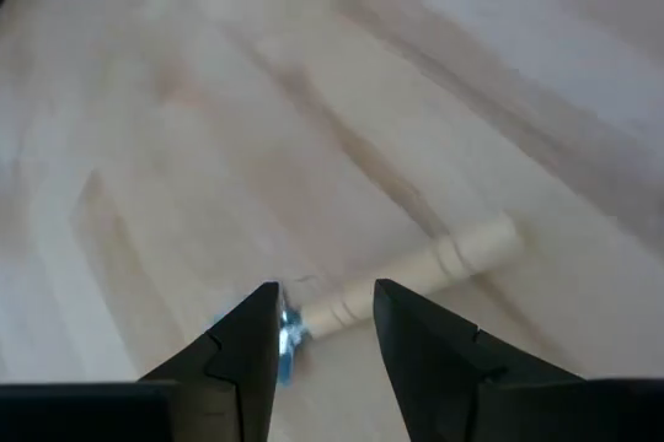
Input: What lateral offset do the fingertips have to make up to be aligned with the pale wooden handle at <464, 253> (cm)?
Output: From here, 5.8 cm right.
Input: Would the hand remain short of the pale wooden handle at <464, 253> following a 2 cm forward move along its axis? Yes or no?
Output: Yes
